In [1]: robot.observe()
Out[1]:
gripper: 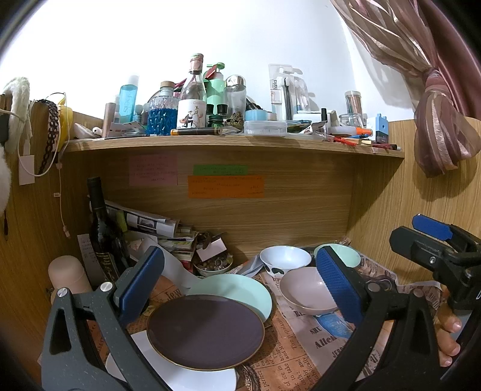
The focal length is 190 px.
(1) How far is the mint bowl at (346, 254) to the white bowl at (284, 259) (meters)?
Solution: 0.200 m
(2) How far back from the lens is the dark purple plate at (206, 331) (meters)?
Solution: 0.257 m
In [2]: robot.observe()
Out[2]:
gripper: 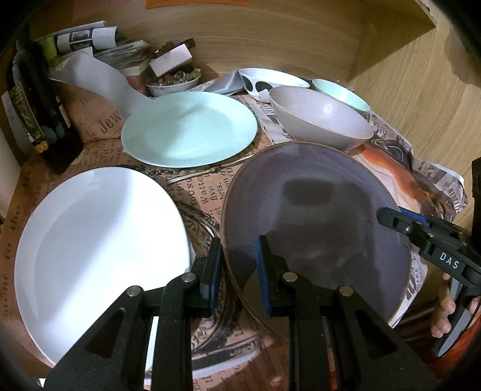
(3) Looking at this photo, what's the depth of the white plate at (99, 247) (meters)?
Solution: 0.121 m
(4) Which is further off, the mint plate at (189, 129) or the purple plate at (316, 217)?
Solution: the mint plate
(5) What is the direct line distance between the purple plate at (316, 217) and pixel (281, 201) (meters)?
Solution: 0.038 m
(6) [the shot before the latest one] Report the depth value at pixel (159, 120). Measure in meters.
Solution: 0.282 m
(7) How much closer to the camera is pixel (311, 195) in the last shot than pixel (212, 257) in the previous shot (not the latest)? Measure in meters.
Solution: 0.285 m
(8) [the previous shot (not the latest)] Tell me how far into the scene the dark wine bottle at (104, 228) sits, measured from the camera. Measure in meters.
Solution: 0.260 m
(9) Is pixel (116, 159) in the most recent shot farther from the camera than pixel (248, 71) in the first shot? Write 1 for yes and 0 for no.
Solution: 0
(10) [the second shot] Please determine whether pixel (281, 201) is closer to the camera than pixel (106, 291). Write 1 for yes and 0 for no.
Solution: 0
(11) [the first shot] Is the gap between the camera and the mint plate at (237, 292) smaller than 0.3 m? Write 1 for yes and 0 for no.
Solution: 0
